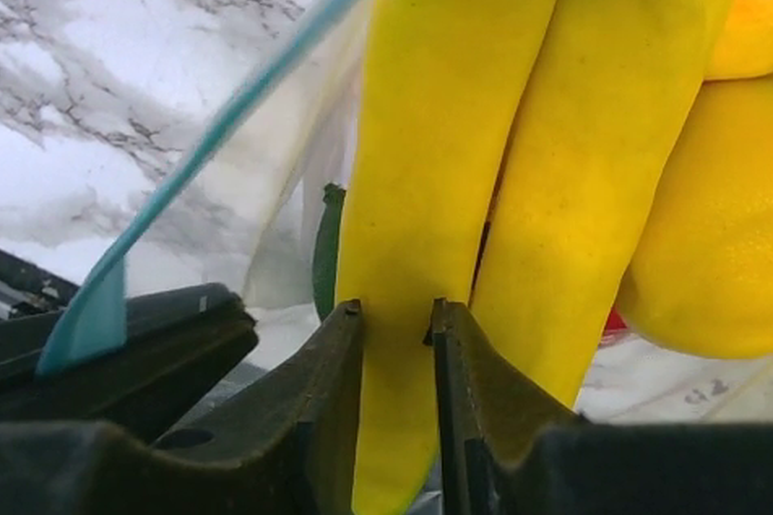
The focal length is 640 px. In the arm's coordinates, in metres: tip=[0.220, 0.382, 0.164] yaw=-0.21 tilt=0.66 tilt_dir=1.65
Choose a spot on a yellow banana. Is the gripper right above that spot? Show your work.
Yellow banana: pixel (643, 5)
Where the gripper would land: (410, 314)
Offset right in the image ≈ 0.049 m
Offset up in the image ≈ 0.068 m
Image right, in the arm's axes = (cos(yaw), sin(yaw)) = (cos(-0.21), sin(-0.21)) = (0.978, -0.208)
Image up, in the arm's axes = (-sin(yaw), cos(yaw)) = (0.208, 0.978)
Move = offset right · image right + offset up · image up = 0.049 · (0.978, -0.208) + 0.068 · (0.208, 0.978) = (0.062, 0.056) m
Target = tip + move = (0.220, 0.382) + (0.062, 0.056) = (0.282, 0.438) m
Distance to move = √(0.062² + 0.056²) = 0.084 m
Lined up (within 0.02 m)? 0.084 ≥ 0.02, so no
